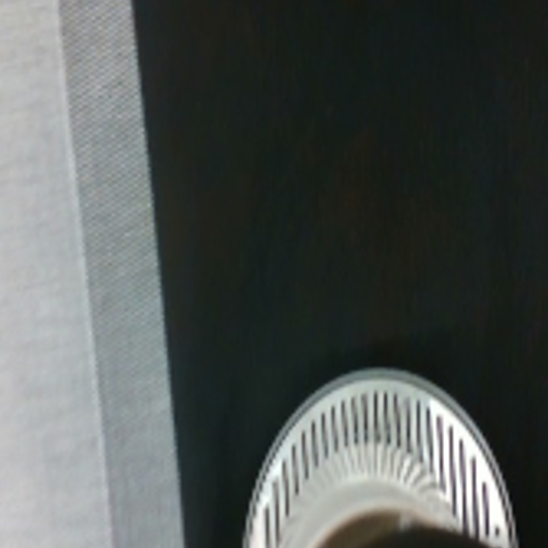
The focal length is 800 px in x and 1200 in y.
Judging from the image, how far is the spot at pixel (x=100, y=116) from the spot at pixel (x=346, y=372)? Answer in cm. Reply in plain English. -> The actual distance between the spot at pixel (x=100, y=116) and the spot at pixel (x=346, y=372) is close to 17.2 centimeters.
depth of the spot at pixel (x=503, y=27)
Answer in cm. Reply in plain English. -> The spot at pixel (x=503, y=27) is at a depth of 45.4 centimeters.
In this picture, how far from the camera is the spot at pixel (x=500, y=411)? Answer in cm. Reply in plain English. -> The range from the camera to the spot at pixel (x=500, y=411) is 45.9 centimeters.
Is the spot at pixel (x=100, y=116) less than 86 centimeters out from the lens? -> Yep
